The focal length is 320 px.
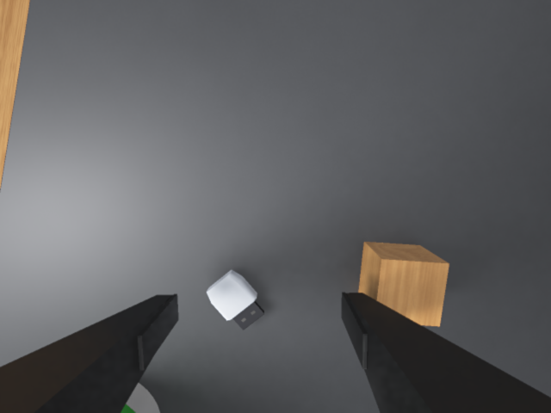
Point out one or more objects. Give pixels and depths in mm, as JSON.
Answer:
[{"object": "plug", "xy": [235, 299], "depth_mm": 157}, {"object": "cube", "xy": [405, 280], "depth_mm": 134}]

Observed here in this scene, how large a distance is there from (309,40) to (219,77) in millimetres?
44

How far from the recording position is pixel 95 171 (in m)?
0.16

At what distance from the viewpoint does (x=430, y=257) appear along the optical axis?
0.14 metres

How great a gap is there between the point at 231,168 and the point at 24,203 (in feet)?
0.34

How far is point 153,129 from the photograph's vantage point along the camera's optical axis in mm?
153

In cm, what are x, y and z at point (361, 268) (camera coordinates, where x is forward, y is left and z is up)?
(16.2, -4.4, -3.1)

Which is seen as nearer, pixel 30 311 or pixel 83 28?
pixel 83 28

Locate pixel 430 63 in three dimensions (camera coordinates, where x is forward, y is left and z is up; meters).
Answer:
(0.147, -0.071, 0.066)

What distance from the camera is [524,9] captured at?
0.14 m

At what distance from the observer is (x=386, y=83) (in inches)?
5.85

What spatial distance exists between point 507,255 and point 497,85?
0.271 feet

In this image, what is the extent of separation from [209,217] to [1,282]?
115 mm

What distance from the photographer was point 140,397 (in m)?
0.17

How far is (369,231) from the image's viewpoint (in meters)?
0.16

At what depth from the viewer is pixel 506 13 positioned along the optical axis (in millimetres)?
144
